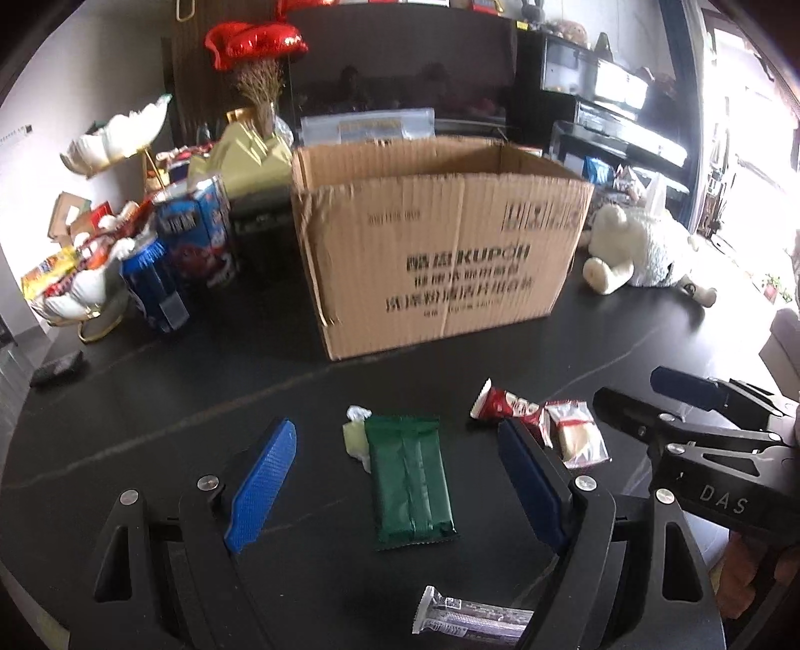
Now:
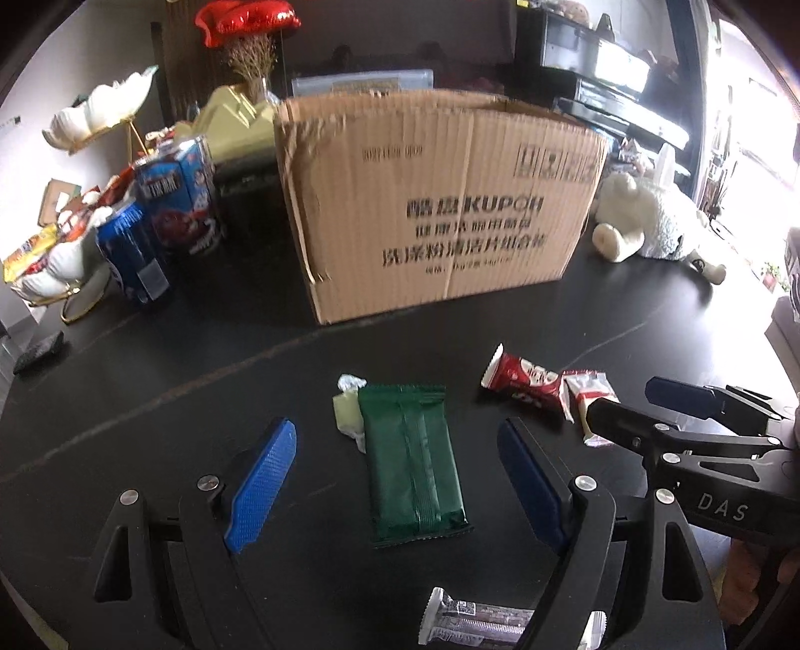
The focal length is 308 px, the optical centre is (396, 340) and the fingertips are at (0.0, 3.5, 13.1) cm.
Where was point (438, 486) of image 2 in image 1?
[430, 500]
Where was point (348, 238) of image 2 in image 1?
[356, 289]
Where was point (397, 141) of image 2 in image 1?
[398, 207]
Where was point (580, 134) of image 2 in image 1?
[564, 185]
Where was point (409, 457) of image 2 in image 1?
[406, 476]
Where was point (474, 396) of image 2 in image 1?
[464, 425]
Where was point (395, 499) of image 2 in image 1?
[394, 510]
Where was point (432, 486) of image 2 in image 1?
[426, 500]
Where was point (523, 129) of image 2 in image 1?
[510, 187]
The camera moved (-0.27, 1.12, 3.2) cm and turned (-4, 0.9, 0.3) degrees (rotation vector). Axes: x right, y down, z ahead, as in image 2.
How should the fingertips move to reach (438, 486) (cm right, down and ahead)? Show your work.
Match in image 1: (430, 500)
Lens distortion: large, but it mostly cancels out here
With the camera's turn undone = (430, 500) rotated by (4, -0.9, -0.3) degrees = (425, 473)
Parallax in x = 425 - 438 = -13 px
Pixels from centre = 425 - 396 = 29 px
Depth = (focal length · move right - pixels from centre · move ahead) / parallax = (308 · (-0.27) - 29 · 3.2) / (-13) = (-83.16 - 92.8) / (-13) = -175.96 / (-13) = 13.5 cm
Right of the camera ≈ 2.0 cm
Down from the camera ≈ 7.0 cm
From the fingertips = (right, down, depth) - fingertips = (2.0, 7.0, 13.5) - (0.0, 3.5, 13.1) = (2.0, 3.5, 0.4) cm
If I closed now, would that point be between the fingertips? no
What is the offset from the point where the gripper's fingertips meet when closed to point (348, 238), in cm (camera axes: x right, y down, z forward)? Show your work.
Match in image 1: (356, 289)
Lens distortion: too large to triangulate
Depth ≈ 17.7 cm
Right of the camera ≈ -2.9 cm
Down from the camera ≈ -6.1 cm
From the fingertips = (right, down, depth) - fingertips = (-2.9, -6.1, 17.7) - (0.0, 3.5, 13.1) = (-2.9, -9.6, 4.6) cm
If I closed now, would that point be between the fingertips? no
